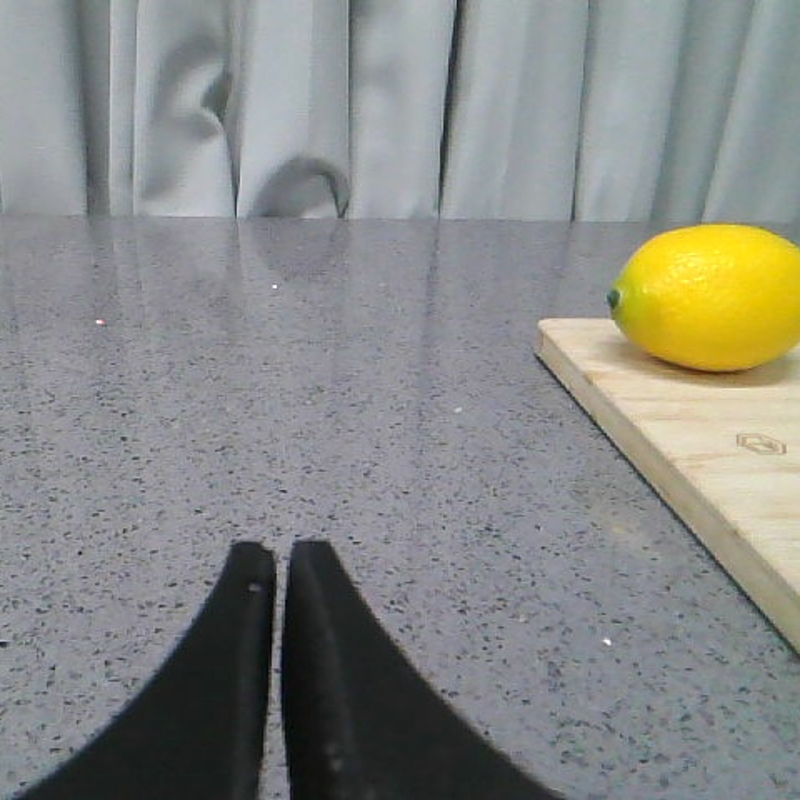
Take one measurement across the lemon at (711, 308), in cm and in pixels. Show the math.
True span ≈ 6.4 cm
Edges: (711, 224), (711, 370)
Apparent span = 370 - 224 = 146 px
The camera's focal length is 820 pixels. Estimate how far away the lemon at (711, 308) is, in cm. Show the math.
Distance = focal length × true span / apparent span = 820 × 6.4 / 146 = 35.9 cm
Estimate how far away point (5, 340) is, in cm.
44.0
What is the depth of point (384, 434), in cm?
35.1
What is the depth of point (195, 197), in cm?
72.0
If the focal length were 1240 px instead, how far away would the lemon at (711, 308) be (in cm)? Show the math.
Distance = focal length × true span / apparent span = 1240 × 6.4 / 146 = 54.4 cm
